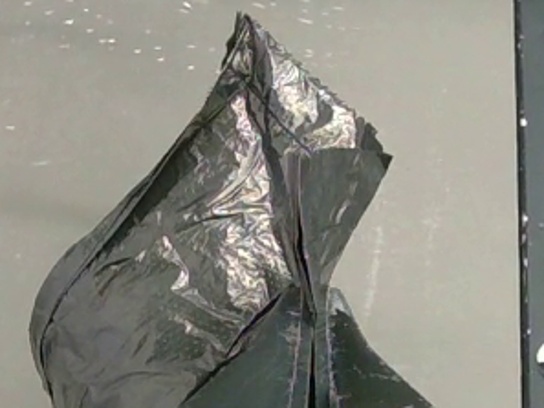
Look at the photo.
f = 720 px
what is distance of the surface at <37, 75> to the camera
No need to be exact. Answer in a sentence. It's about 14 inches away.
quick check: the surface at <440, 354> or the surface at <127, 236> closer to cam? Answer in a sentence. That would be the surface at <127, 236>.
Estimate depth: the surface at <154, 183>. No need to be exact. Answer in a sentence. It's 6 inches away.
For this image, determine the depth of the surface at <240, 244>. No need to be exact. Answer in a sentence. I'd estimate 6 inches.
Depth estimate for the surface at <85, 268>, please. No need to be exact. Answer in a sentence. Its depth is about 6 inches.
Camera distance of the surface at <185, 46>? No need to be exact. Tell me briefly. Close to 15 inches.
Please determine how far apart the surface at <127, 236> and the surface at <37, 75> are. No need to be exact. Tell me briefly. Just about 9 inches.
